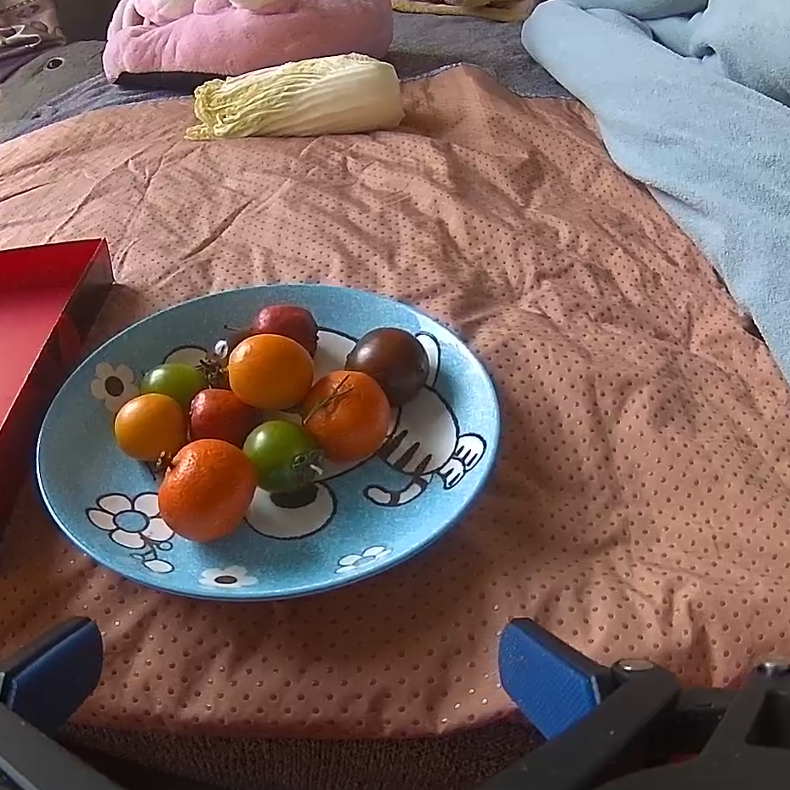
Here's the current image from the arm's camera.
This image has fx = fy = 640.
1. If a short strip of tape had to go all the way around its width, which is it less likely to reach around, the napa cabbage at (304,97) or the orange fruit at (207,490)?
the napa cabbage
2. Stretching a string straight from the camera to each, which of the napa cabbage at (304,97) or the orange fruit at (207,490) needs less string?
the orange fruit
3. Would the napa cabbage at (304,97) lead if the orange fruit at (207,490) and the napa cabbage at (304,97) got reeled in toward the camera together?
no
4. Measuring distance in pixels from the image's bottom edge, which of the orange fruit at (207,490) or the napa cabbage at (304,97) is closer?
the orange fruit
